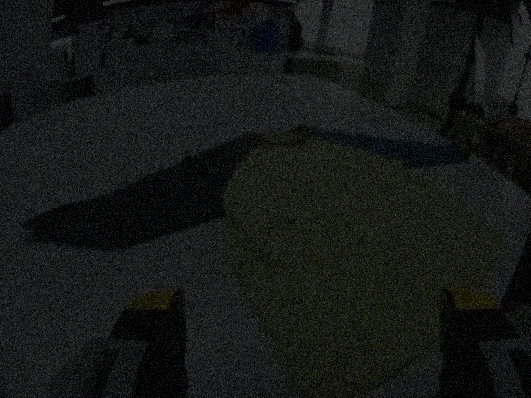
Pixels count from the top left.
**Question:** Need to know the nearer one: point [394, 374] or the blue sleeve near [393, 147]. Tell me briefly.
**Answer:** point [394, 374]

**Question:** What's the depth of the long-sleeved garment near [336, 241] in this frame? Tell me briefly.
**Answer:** That's 25.3 cm.

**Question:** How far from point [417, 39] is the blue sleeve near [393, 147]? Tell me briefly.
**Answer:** They're about 443.2 cm apart.

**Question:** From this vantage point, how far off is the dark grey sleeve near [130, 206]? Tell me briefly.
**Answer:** The camera is 27.8 cm from the dark grey sleeve near [130, 206].

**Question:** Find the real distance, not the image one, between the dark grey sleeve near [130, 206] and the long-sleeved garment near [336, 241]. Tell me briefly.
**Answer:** Looks like 25.5 cm.

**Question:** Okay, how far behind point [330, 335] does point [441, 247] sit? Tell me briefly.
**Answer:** Around 7.2 cm, I think.

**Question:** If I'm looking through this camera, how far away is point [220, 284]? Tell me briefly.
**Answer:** 20.9 cm or so.

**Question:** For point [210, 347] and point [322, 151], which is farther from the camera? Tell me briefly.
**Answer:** Looks like point [322, 151].

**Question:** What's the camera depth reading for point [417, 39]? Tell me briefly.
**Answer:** Roughly 300.9 cm from the viewpoint.

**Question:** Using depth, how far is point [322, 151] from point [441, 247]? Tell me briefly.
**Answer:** That's roughly 26.1 cm.

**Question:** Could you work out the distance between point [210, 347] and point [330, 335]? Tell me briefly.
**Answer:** Somewhere around 9.6 cm.

